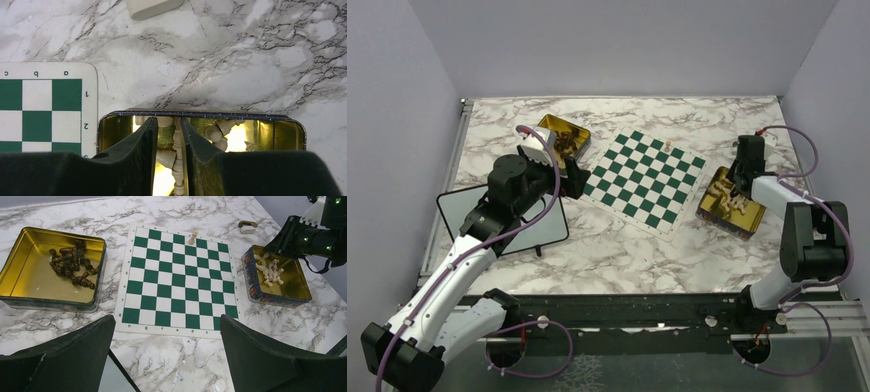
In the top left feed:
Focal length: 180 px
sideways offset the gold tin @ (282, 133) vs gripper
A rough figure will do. right 11 cm
